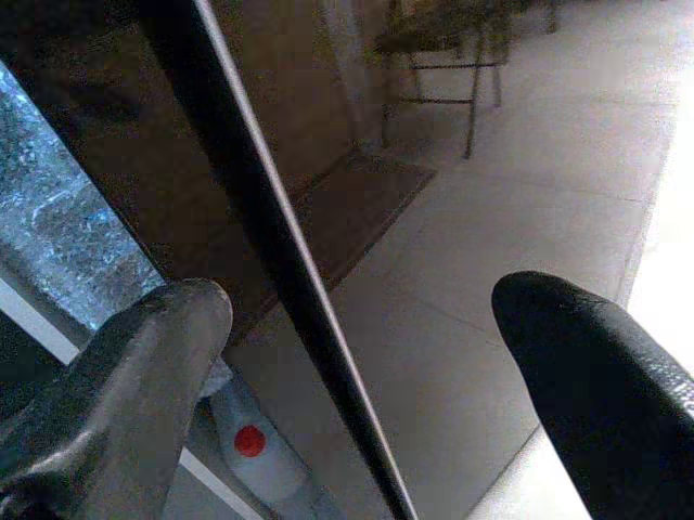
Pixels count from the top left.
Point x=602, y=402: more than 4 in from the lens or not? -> no
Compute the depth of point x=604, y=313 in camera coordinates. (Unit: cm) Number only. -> 7.1
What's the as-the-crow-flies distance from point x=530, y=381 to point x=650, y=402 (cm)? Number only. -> 3.0
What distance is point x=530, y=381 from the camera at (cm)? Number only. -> 8.8
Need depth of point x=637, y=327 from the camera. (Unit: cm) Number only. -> 6.8
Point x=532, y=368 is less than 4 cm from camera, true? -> no
